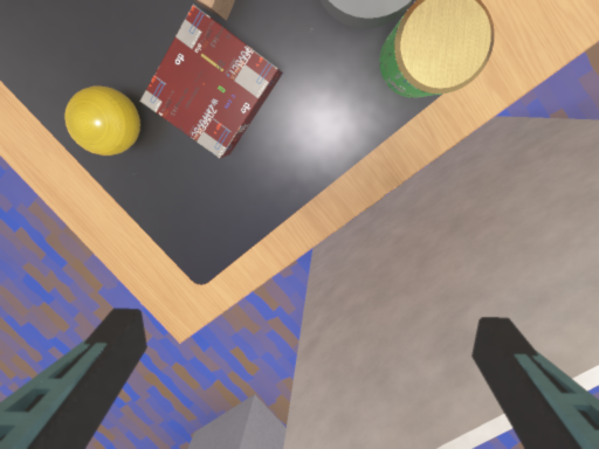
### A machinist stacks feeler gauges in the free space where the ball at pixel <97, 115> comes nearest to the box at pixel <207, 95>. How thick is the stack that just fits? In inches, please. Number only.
0.5

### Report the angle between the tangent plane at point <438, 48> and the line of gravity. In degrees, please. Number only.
90

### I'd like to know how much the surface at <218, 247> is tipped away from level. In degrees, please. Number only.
0

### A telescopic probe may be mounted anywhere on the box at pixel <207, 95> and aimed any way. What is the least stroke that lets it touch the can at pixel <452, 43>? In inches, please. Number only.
3.9

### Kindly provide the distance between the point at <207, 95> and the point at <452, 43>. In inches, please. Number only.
8.9

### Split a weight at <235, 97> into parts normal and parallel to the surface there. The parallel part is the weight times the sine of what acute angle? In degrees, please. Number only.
0

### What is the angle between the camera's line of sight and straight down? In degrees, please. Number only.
17

